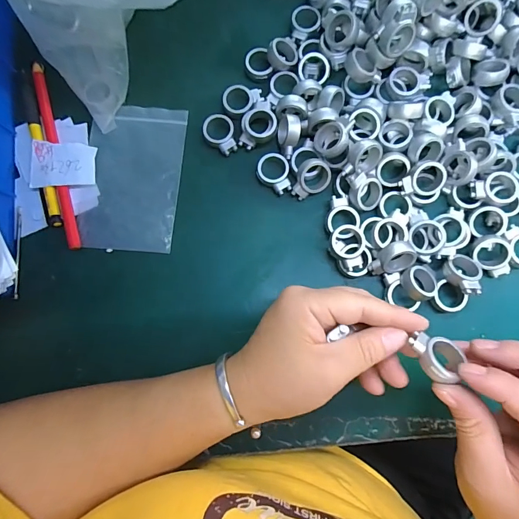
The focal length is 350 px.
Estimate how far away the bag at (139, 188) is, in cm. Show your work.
Opposite edges: (141, 107), (122, 250)
Actual size across the view ≈ 11.9 cm
Size in the image = √((141 − 122)² + (250 − 107)²) = 144 px
Depth = focal length × actual size / size in the image = 350 × 11.9 / 144 = 28.9 cm
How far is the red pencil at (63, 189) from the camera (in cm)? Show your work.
Opposite edges: (35, 62), (76, 249)
Actual size across the view ≈ 15.7 cm
Size in the image = √((76 − 35)² + (249 − 62)²) = 191 px
Depth = focal length × actual size / size in the image = 350 × 15.7 / 191 = 28.8 cm
